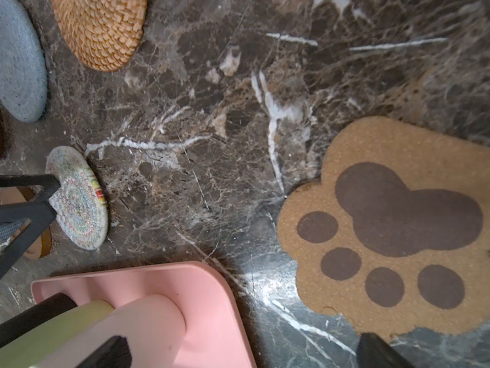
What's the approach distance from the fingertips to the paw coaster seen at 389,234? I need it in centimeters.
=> Roughly 5.1 centimeters
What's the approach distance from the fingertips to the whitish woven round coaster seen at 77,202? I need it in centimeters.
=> Roughly 17.3 centimeters
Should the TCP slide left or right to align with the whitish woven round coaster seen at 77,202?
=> Left
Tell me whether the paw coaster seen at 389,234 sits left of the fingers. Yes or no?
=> No
